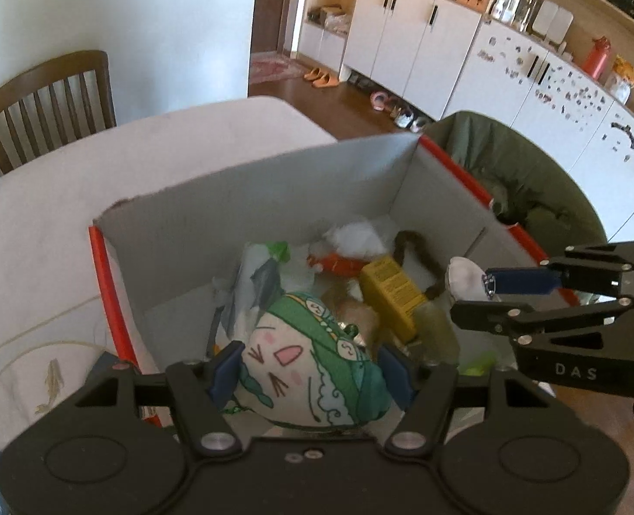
1. How much is the distance from the green-and-white plush charm at pixel <308, 367> to the white worktop at pixel <40, 220>? Give it in metres. No need to be exact.
0.4 m
2. Where along the depth axis is the white worktop at pixel <40, 220>, counting from the camera? Give it in metres. No need to be exact.
0.3 m
3. Length of the straight line joining the yellow packet at pixel <393, 289> and the spot at pixel <310, 89>? Give it in metres. No need to be exact.
2.3 m
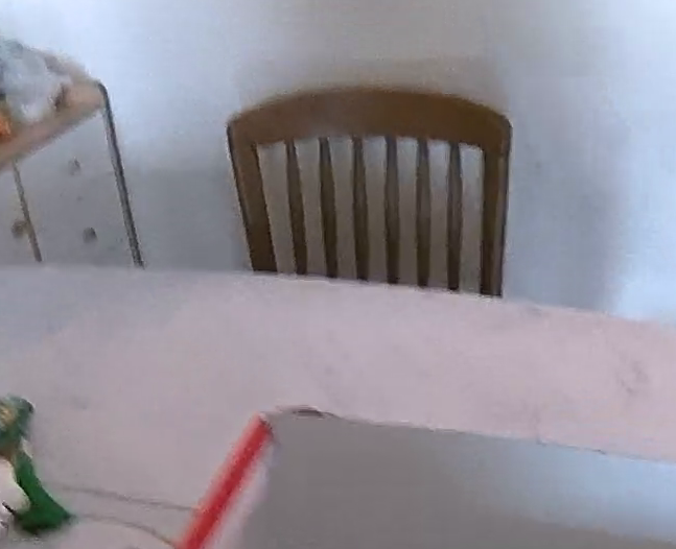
4. How much is the distance from the spot at pixel <654, 13> to the spot at pixel <633, 325>? Give it in metres. No need to be exact.
0.7 m
5. Where along the depth axis is the spot at pixel <654, 13>, counting from the camera? Give it in metres. No need to be exact.
1.1 m
6. Length of the straight line joining the box at pixel <545, 516> and the table at pixel <325, 349>? Give it in metres. No need to be exact.
0.3 m
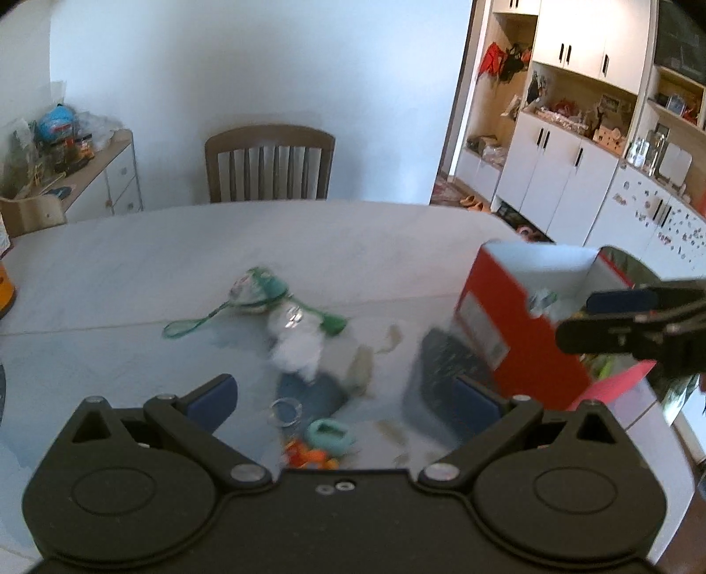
7. How much is the distance from the table at pixel <176, 247> to the white bottle at pixel <293, 340>? Give it in metres. No need to be exact.
0.3 m
8. Where along the depth axis is the white bottle at pixel <293, 340>, counting from the camera? Give it in metres. No need to be exact.
0.3 m
9. Length of the straight line joining the small teal case at pixel <331, 434> and the spot at pixel <192, 214>? Give it in metres. No need to be exact.
0.5 m
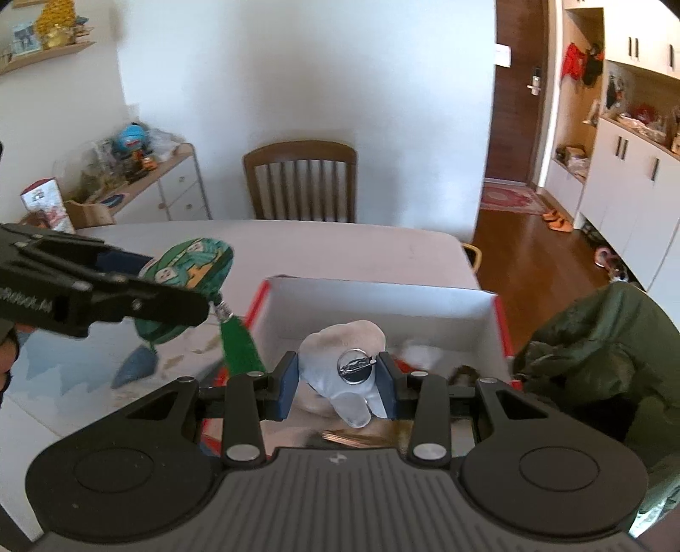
10. How much is the distance from the round metal badge at pixel <356, 366> to the spot at pixel <223, 262>? Give it in metres. No need to be exact.
0.1 m
11. Where along the depth axis is the dark green jacket at pixel <595, 340>, counting from the camera? Give it in metres. No need to be exact.
0.5 m
12. Length of the straight line joining the spot at pixel <456, 243> and the dark green jacket at pixel <595, 340>? Give it in metres. No need to be exact.
0.4 m
